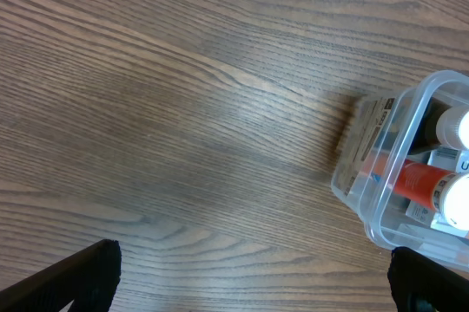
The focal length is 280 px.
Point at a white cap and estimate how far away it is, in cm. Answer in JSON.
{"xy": [467, 126], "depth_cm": 17.8}
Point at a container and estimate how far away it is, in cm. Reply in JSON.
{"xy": [379, 137], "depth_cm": 22.1}
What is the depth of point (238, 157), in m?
0.275
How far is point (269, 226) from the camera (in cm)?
29.3
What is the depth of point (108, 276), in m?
0.089
